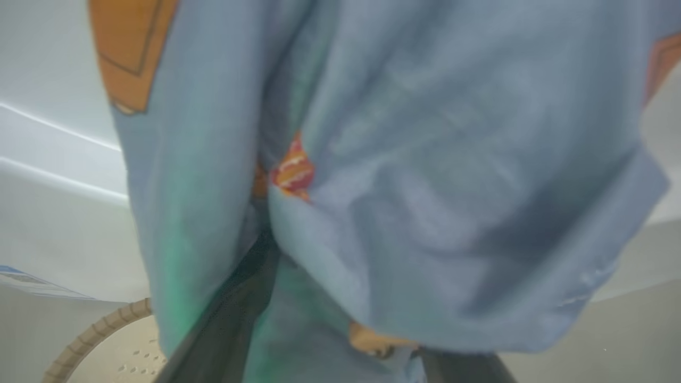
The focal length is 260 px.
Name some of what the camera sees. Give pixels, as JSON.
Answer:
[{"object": "light blue garment", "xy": [425, 160]}]

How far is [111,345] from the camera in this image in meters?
0.147

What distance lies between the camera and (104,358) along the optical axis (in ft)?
0.484

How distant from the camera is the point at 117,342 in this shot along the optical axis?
149mm
